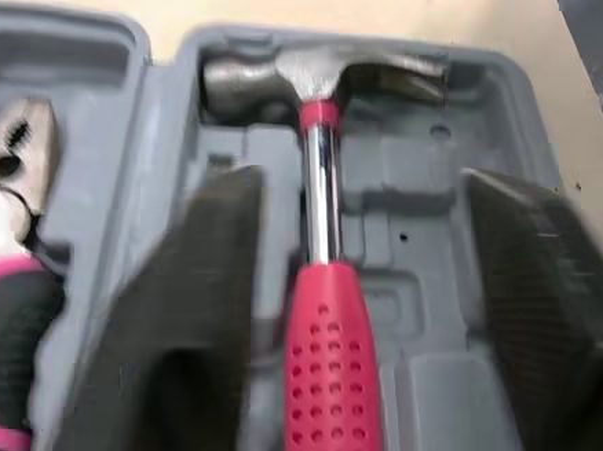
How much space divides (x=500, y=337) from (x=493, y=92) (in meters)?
0.112

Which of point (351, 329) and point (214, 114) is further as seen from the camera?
point (214, 114)

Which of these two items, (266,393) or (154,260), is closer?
(154,260)

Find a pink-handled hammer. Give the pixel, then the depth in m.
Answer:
[326, 374], 0.123 m

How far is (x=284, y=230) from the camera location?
0.144 metres

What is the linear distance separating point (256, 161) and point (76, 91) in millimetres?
66

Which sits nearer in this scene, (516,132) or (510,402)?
(510,402)

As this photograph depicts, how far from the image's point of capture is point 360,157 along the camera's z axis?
0.522 ft

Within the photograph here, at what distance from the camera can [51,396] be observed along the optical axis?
11.7 centimetres

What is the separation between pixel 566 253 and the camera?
0.222ft

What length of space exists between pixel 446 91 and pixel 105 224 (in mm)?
117

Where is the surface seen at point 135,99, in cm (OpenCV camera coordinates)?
(-4.8, -3.7, 16.0)

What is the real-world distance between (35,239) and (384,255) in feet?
0.301

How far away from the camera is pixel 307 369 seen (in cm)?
12.5

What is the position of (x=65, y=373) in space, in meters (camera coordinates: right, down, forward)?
(-0.050, 0.032, 0.120)

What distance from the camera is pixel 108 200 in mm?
142

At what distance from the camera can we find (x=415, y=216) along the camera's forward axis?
16.2cm

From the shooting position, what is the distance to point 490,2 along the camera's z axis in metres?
0.273
